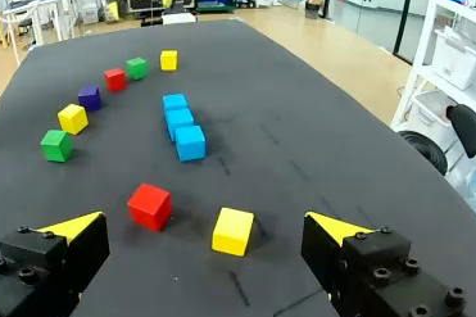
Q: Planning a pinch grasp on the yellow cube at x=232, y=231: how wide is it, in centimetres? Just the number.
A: 3.1
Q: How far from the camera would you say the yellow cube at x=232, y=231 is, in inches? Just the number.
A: 8.4
